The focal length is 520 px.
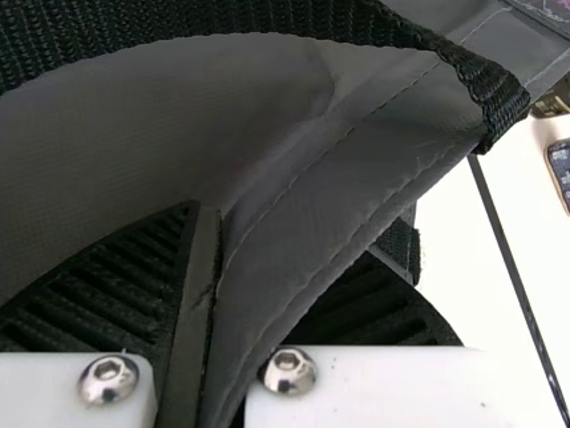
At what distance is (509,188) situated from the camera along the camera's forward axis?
1.847ft

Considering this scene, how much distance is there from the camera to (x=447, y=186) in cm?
50.7

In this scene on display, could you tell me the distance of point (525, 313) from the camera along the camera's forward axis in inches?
21.23

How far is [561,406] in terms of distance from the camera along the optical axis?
0.544 m

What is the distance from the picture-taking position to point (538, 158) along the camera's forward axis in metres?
0.605

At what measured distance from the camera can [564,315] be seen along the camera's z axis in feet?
1.887

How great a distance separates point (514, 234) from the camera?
1.816ft

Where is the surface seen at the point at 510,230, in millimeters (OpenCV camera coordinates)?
(235, 17, 551)

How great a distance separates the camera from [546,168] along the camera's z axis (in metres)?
0.611

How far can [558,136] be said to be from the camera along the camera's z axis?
2.095 ft
